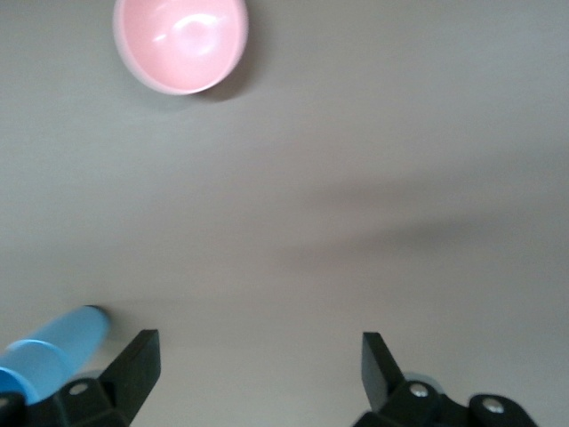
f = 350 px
Input: how far apart point (4, 289) and point (0, 225)
Answer in cm. Return JSON.
Output: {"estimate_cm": 9.7}
Input: how far apart point (366, 318) and point (304, 175)
Answer in cm. Return JSON.
Output: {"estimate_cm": 22.0}
Input: how far apart point (207, 236) and point (240, 360)
Answer in cm. Return JSON.
Output: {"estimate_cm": 19.6}
Input: Quick one: depth of point (240, 360) (cm)? Return JSON.
Output: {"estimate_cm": 50.9}
Input: Can you tell how far point (366, 318) is from the camera (cm)? Return JSON.
Output: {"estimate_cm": 48.6}
Input: What's the camera depth reading for point (304, 175) (cm)? Return JSON.
Output: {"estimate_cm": 44.5}
